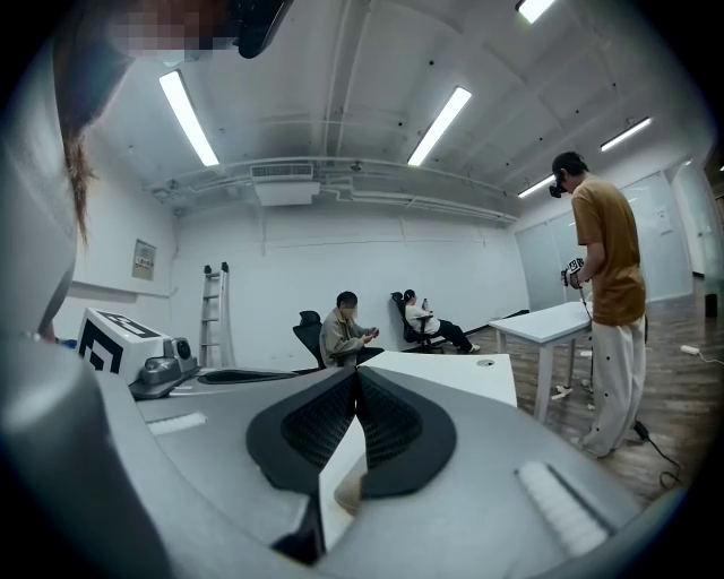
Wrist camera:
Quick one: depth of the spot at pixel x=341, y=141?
1.96 metres.
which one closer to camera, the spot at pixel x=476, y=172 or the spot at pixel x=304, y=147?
The spot at pixel x=304, y=147.
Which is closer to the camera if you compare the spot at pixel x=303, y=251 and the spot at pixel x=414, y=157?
The spot at pixel x=414, y=157.
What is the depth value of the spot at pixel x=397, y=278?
2.85 metres.
